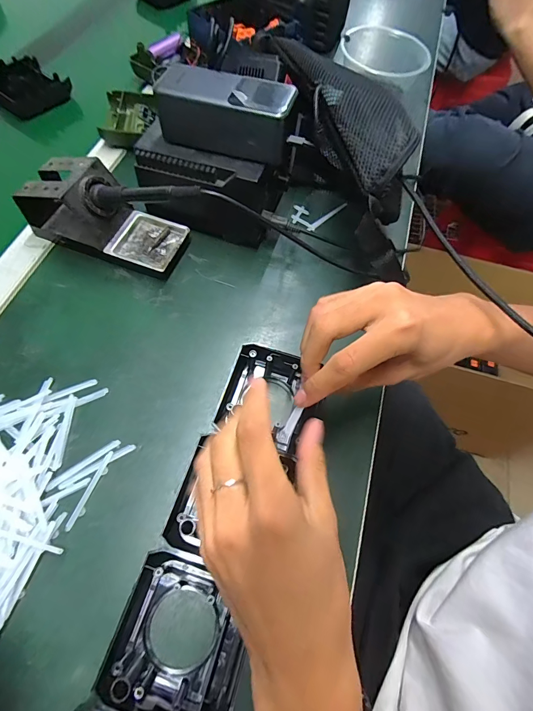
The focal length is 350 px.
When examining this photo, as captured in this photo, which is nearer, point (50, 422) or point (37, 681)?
point (37, 681)

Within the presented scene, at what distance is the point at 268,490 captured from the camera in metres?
0.178

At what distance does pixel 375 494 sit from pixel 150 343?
0.332 meters

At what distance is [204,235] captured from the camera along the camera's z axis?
428mm

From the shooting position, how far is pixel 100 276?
39.2 cm

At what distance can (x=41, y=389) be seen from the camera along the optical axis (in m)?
0.318

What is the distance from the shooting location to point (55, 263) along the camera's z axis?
0.394m

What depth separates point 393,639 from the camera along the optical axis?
1.155 feet

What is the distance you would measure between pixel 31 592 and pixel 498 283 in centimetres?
106.9

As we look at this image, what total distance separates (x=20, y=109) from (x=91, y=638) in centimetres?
65.2

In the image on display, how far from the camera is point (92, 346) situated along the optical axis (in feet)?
1.164

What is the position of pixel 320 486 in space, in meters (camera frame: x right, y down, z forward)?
(0.033, 0.081, 0.218)

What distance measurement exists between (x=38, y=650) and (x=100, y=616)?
1.63 inches

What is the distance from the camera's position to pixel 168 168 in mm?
364

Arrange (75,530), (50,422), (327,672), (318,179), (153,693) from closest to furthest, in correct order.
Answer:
(327,672) < (153,693) < (75,530) < (50,422) < (318,179)

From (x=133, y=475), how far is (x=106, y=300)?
18.8 cm

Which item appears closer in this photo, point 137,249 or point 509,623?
point 509,623

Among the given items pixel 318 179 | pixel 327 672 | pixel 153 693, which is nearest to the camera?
pixel 327 672

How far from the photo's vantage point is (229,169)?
0.352 metres

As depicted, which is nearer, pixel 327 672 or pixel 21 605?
pixel 327 672

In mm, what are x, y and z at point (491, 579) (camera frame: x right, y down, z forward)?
(210, 209, 330)

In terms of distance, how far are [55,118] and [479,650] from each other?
0.840 m

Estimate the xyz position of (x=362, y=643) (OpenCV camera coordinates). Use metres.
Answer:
(0.091, 0.274, 0.337)
